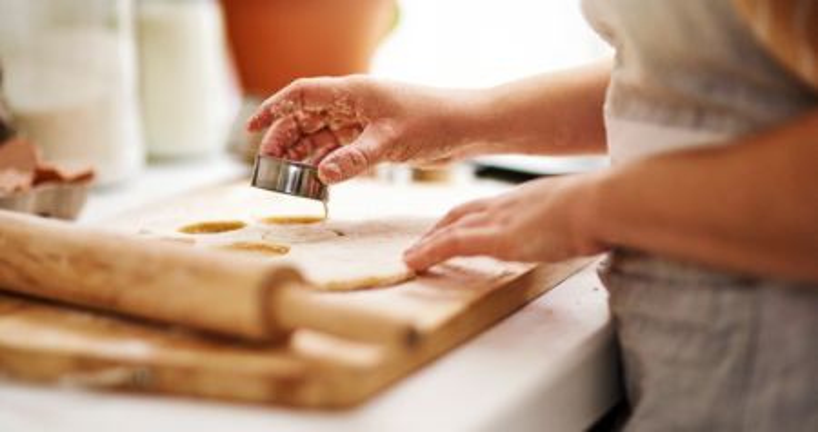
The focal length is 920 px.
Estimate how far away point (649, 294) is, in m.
0.58
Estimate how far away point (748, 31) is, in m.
0.53
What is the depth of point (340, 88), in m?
0.78
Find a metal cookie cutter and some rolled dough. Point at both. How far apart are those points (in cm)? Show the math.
Metal cookie cutter: at (289, 178), depth ≈ 77.1 cm
Rolled dough: at (313, 247), depth ≈ 71.5 cm
Gap in the image plane ≈ 6.2 cm
Depth gap = 77.1 − 71.5 = 5.6 cm
Total distance = √(gap in the image plane² + depth gap²) = √(6.2² + 5.6²) = 8.4 cm
